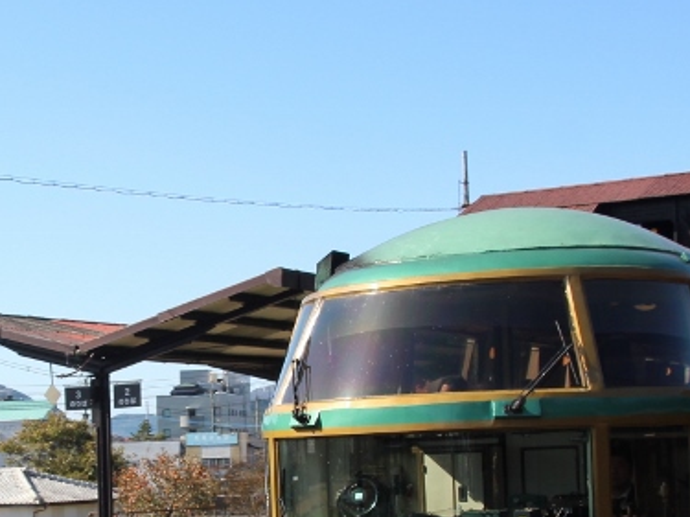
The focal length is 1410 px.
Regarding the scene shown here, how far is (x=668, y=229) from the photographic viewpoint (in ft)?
104

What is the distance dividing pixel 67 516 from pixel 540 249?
49.1 metres

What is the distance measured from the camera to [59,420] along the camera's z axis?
73.7 meters

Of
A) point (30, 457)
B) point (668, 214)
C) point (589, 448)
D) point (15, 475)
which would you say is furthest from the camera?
point (30, 457)

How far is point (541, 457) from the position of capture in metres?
7.17

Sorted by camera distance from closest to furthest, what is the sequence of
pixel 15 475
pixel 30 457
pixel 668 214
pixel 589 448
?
pixel 589 448 < pixel 668 214 < pixel 15 475 < pixel 30 457

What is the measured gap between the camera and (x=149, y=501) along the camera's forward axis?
143ft

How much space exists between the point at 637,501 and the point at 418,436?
1126mm

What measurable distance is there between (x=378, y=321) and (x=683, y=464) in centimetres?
173

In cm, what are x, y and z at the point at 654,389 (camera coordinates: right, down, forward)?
(156, 67, 734)

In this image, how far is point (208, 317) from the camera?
17.4 m

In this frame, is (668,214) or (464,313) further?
(668,214)

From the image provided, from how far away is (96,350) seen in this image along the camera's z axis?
1766 cm

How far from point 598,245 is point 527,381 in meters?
1.01

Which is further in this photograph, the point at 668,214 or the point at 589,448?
the point at 668,214

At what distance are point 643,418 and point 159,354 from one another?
12.0 meters

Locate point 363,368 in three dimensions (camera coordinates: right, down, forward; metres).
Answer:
(0.10, 0.59, 7.54)

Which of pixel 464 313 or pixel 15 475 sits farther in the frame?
pixel 15 475

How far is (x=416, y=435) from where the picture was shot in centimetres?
726

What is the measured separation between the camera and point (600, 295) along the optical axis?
7.50 metres

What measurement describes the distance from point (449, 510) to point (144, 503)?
123 ft

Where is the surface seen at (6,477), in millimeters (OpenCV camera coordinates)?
(-13917, 8983, 56380)

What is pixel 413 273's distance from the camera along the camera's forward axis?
7.71m
